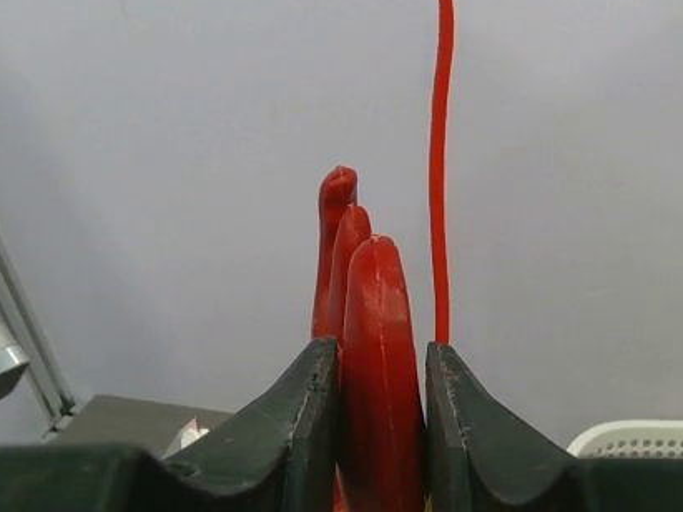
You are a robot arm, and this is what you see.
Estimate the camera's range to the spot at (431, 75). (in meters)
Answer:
About 0.523 meters.
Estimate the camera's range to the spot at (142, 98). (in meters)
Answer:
About 0.622 meters.
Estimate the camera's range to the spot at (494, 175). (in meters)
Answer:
About 0.547 meters.
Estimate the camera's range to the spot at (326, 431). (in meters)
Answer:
About 0.113 meters.
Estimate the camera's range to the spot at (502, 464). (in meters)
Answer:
About 0.078 meters.
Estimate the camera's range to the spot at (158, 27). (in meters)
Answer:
About 0.581 meters.
